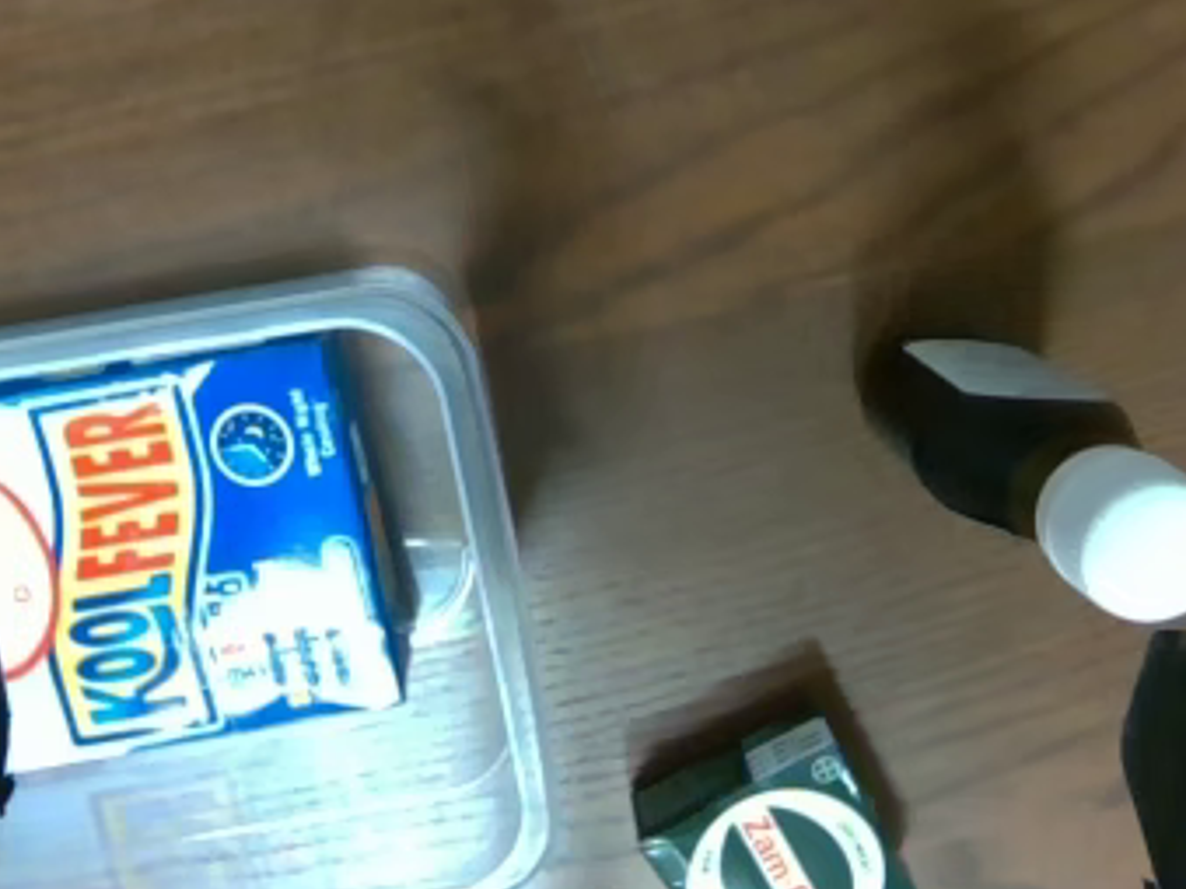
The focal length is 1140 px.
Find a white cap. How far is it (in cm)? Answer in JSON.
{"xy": [1128, 526], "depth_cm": 21.7}
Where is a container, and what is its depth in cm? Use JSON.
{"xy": [351, 817], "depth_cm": 34.7}
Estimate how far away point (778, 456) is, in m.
0.329
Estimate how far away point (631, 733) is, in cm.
34.4
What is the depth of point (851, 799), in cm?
32.2
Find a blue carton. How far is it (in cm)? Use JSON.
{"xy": [120, 509], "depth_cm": 29.4}
